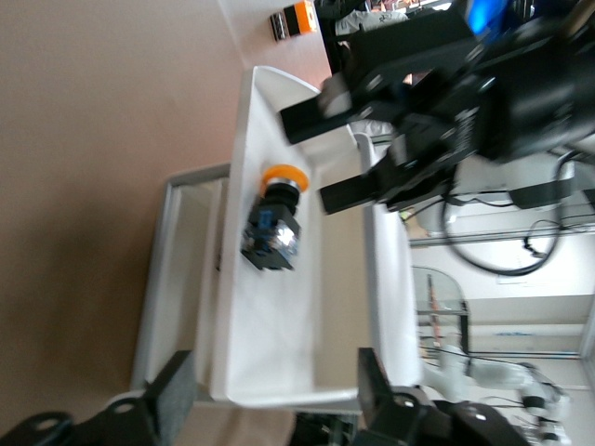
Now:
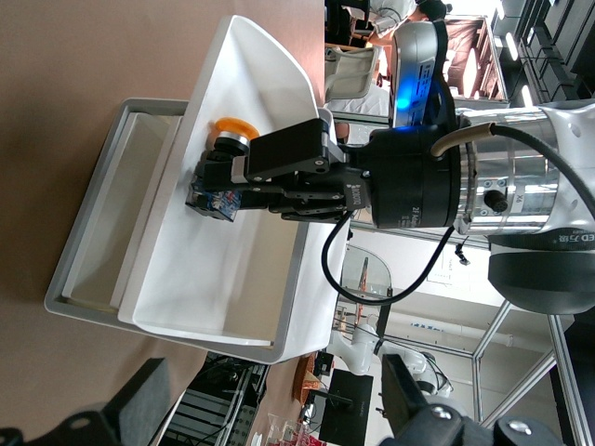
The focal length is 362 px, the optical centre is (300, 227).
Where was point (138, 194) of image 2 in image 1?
[197, 264]
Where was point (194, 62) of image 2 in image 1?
[220, 128]
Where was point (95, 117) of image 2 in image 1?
[143, 201]
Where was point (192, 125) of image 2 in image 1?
[240, 180]
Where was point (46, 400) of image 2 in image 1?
out of view
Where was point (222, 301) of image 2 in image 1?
[306, 353]
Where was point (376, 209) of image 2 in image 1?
moved
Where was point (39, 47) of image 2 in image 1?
[86, 151]
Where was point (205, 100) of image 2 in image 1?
[247, 153]
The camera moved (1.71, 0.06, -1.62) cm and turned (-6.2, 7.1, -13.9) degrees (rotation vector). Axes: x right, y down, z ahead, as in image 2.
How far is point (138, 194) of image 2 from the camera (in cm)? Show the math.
In image 1: (197, 264)
Lens distortion: small
Corrected for the turn = (197, 264) rotated by (6.2, -7.1, 13.9) degrees = (146, 193)
Disparity in x = 146 − 138 = 8 px, too small to triangulate
Depth ≈ 48.6 cm
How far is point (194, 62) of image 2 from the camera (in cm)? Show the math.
In image 1: (220, 128)
Lens distortion: small
Corrected for the turn = (220, 128) rotated by (6.2, -7.1, 13.9) degrees = (201, 57)
Disparity in x = 201 − 194 = 7 px, too small to triangulate
Depth ≈ 62.0 cm
